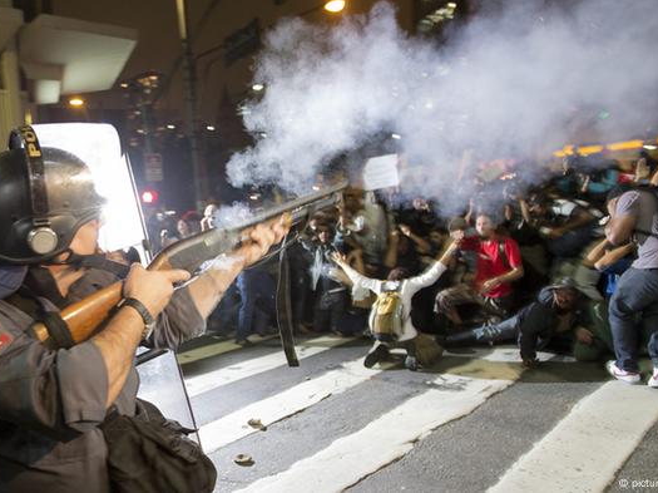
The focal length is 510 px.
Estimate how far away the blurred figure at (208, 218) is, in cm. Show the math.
Edge pixels: (210, 203), (206, 230)
Actual size ≈ 28.5 cm
Apparent size = sqrt((210 - 206)^2 + (230 - 203)^2) = 27 px
Distance from the camera = focal length * actual size / apparent size = 510 * 28.5 / 27 = 538.3 cm
